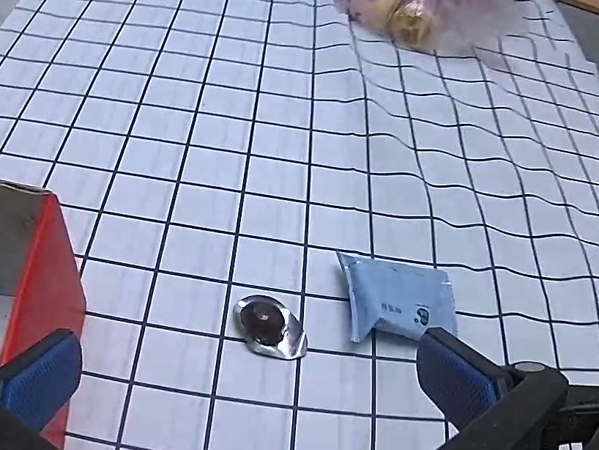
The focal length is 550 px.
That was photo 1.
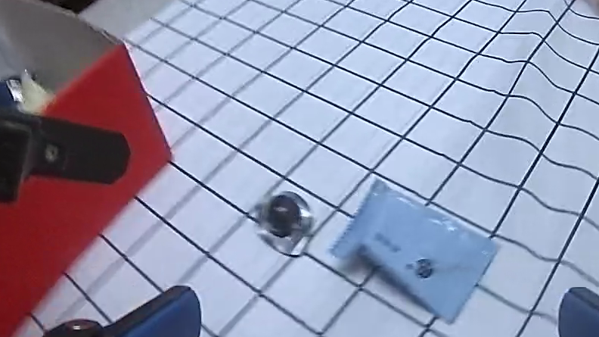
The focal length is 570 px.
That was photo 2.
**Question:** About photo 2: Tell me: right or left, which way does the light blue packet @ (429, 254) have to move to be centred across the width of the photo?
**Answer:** left

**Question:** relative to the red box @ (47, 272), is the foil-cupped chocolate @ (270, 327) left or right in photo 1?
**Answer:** right

